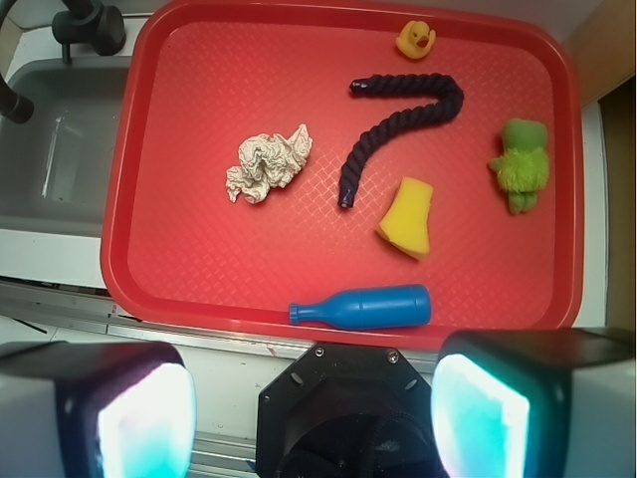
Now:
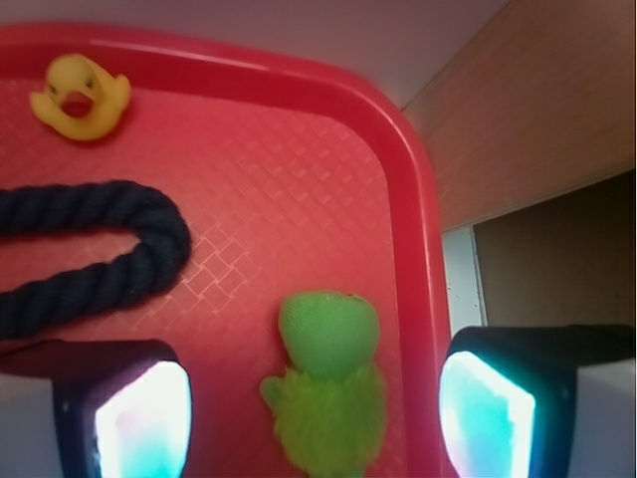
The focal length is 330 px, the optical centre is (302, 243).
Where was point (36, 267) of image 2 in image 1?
[398, 107]
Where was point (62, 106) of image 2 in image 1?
[417, 42]
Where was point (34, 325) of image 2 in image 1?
[408, 121]
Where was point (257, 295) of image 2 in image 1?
[485, 128]
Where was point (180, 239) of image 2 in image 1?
[459, 96]
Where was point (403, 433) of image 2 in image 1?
[553, 205]
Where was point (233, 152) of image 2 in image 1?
[474, 65]
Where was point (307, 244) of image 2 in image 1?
[509, 109]
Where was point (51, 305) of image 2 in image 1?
[415, 114]
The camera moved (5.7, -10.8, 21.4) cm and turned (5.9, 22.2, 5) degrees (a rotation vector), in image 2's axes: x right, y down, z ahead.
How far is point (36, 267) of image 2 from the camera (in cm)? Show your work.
In image 1: (398, 107)
Lens distortion: too large to triangulate
Estimated depth ≈ 11.8 cm
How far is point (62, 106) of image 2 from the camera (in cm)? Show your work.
In image 1: (417, 42)
Lens distortion: too large to triangulate
Estimated depth ≈ 11.8 cm
